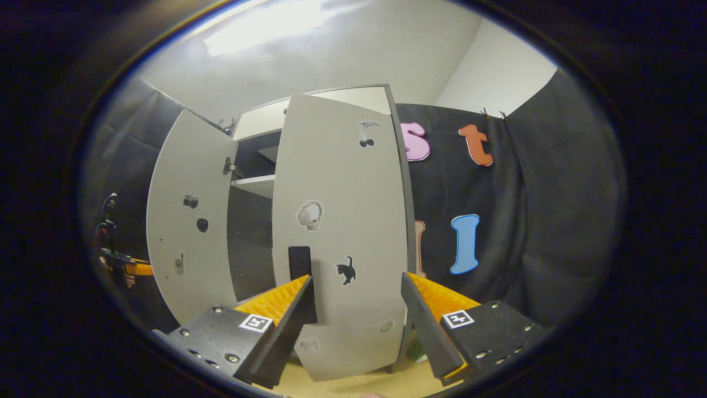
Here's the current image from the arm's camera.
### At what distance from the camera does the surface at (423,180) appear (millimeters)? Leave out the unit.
714

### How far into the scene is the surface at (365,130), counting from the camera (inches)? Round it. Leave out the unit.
14

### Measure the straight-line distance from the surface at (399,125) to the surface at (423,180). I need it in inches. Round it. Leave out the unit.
15

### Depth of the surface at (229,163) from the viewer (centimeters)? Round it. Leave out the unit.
42

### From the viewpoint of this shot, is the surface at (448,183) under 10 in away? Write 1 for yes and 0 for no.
0

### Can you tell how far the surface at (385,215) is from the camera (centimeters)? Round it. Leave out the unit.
34

